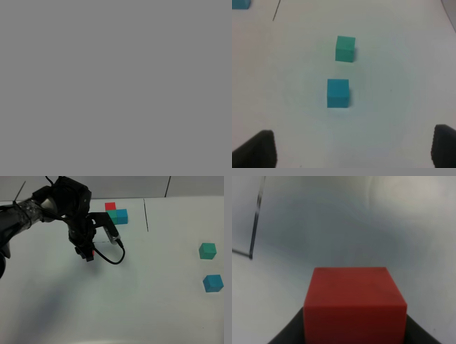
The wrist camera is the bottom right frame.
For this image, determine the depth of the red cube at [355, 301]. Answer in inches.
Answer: 3.4 inches.
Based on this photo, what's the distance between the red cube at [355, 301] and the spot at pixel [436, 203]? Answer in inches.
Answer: 4.2 inches.
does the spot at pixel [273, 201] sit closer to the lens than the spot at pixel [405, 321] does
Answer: No.
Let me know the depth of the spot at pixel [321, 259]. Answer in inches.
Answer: 7.2 inches.
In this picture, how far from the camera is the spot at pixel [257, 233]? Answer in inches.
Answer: 7.1 inches.
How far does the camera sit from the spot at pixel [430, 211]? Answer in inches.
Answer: 6.3 inches.
